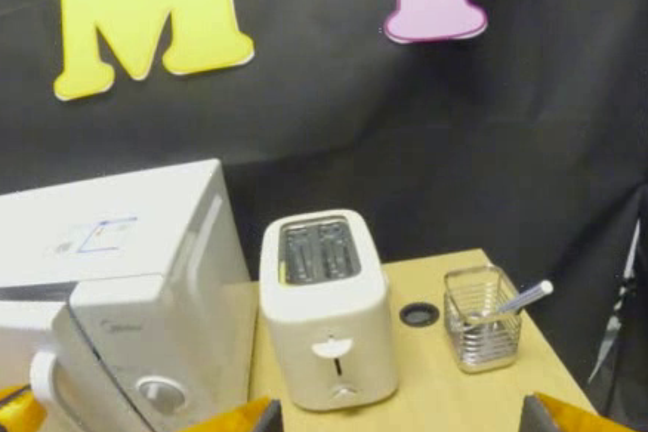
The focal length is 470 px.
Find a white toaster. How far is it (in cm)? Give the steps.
Pixel: (321, 268)
Endpoints: (262, 317), (387, 303)
Span in the image = √((387 − 262)² + (317 − 303)²) = 126 px
Real span ≈ 12.2 cm
Depth = focal length × real span ÷ span in the image = 470 × 12.2 ÷ 126 = 45.5 cm
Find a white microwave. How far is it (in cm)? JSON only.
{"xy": [77, 295], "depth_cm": 31.0}
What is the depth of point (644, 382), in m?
1.01
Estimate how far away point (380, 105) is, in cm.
78.7
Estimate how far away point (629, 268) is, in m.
1.04
